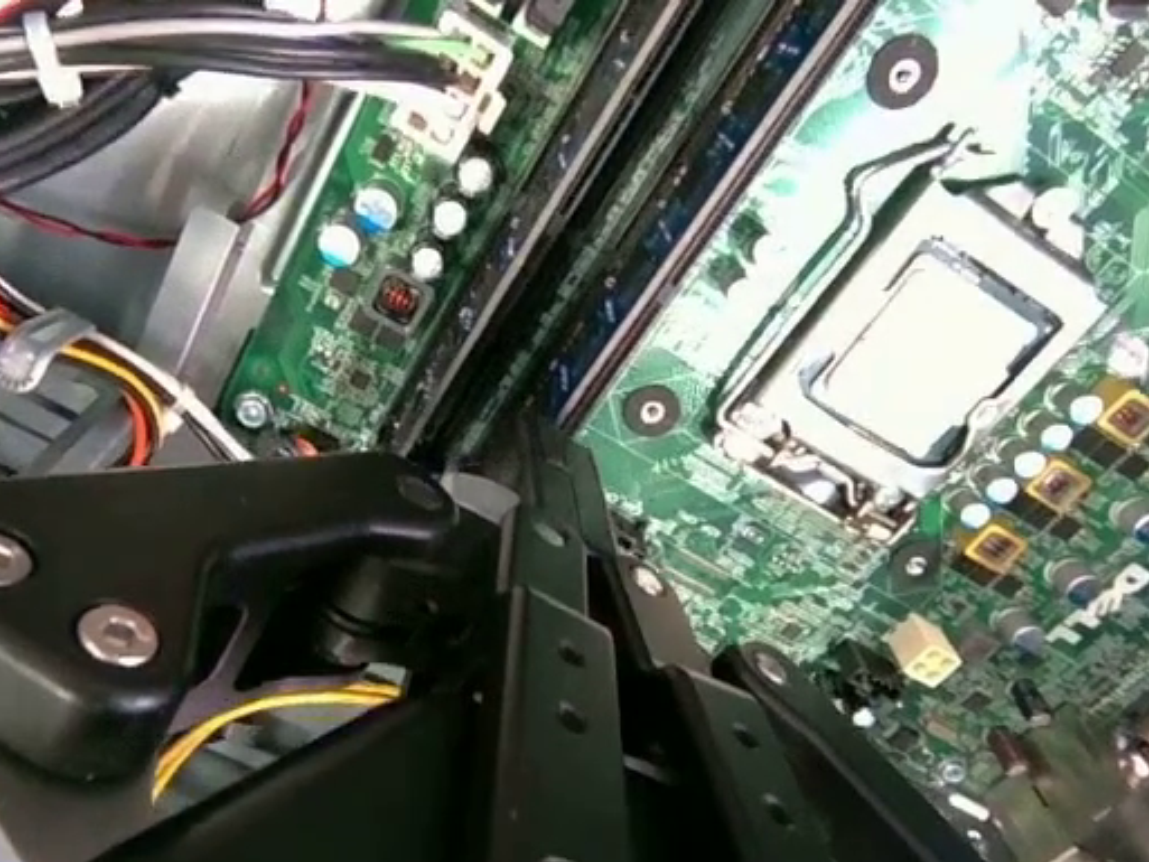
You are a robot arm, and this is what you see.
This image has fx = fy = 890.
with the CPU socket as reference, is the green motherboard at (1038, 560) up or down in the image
down
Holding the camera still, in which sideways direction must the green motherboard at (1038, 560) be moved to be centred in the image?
left
